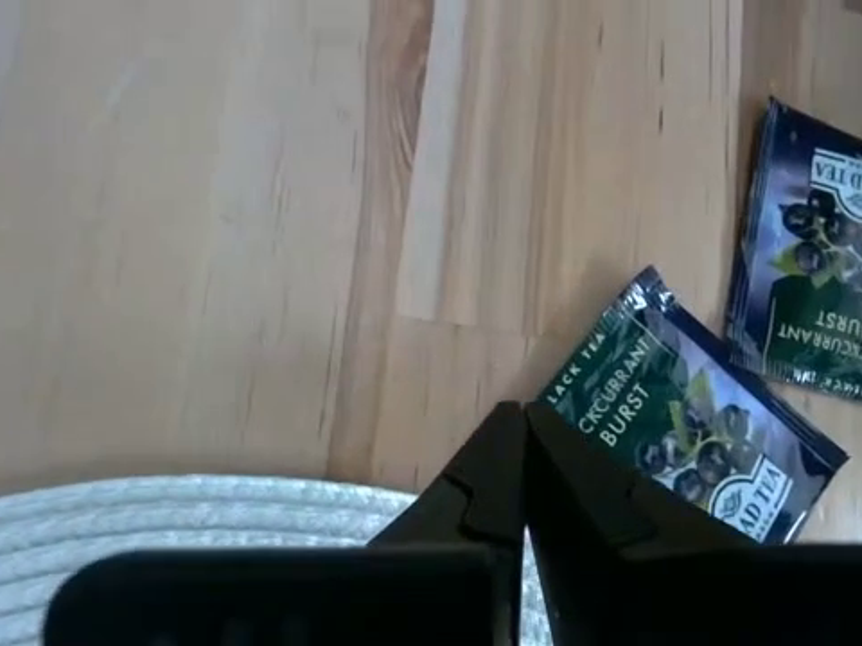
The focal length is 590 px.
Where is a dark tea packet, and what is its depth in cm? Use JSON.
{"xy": [683, 413], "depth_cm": 14.5}
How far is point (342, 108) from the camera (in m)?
0.14
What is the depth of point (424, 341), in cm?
13.6
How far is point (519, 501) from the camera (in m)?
0.07
